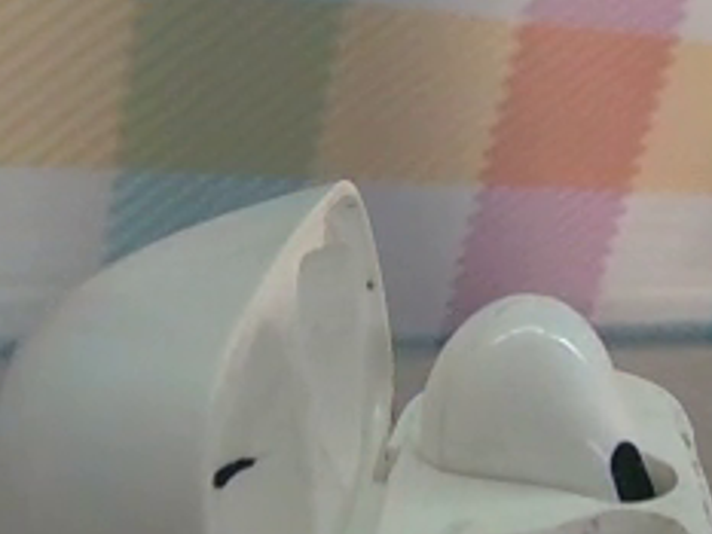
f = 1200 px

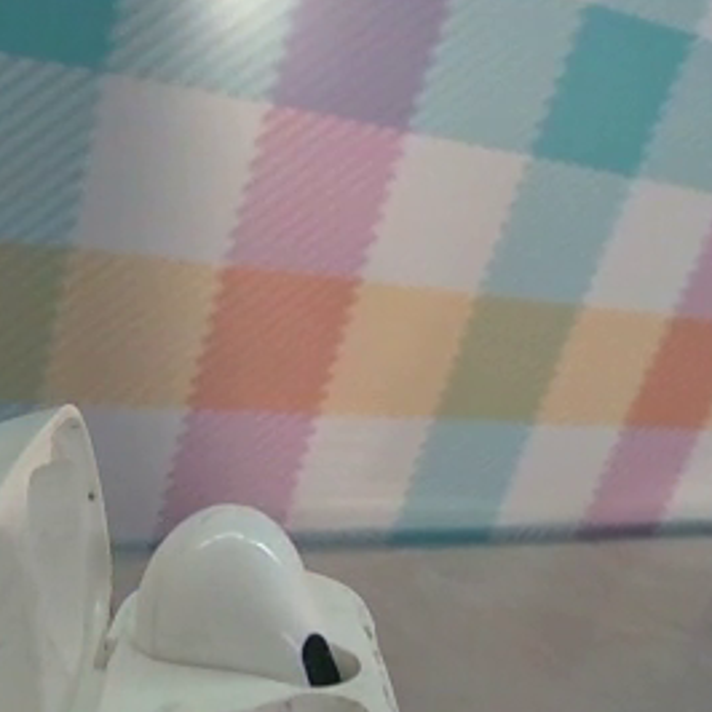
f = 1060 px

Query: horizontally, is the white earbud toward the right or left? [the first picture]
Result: right
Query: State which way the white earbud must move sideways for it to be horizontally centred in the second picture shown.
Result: right
